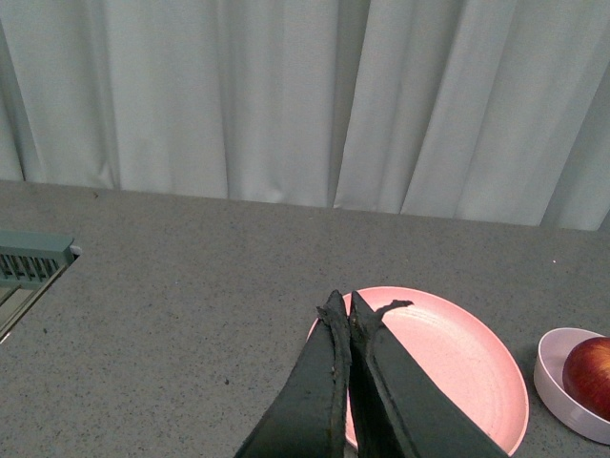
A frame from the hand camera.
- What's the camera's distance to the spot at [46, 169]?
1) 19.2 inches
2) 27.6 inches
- 2
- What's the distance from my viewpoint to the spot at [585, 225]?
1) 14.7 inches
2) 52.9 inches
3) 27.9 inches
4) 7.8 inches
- 3
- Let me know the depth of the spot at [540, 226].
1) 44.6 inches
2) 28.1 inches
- 2
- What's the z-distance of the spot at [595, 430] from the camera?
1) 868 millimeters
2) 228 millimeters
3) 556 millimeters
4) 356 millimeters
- 4
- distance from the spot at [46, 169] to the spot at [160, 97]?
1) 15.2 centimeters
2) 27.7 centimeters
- 2
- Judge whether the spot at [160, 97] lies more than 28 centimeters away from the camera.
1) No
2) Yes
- 2
